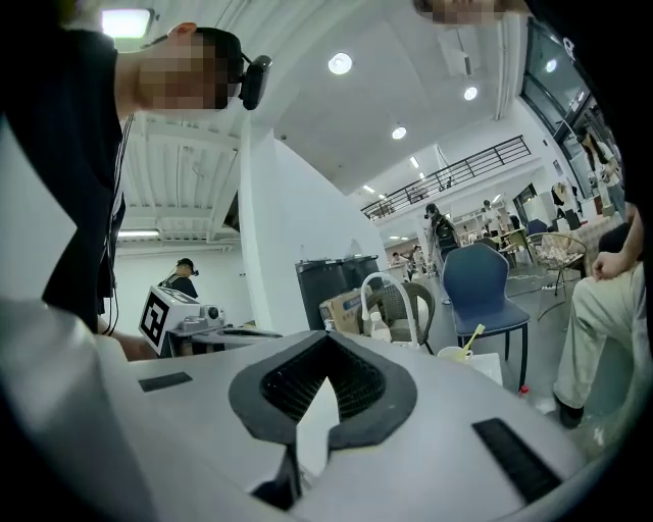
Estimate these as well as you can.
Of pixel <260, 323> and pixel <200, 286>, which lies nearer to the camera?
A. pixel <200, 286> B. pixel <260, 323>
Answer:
B.
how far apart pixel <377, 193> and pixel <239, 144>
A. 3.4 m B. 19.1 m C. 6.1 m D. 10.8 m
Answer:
C.
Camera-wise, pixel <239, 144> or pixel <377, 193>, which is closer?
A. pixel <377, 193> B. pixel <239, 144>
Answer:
B.
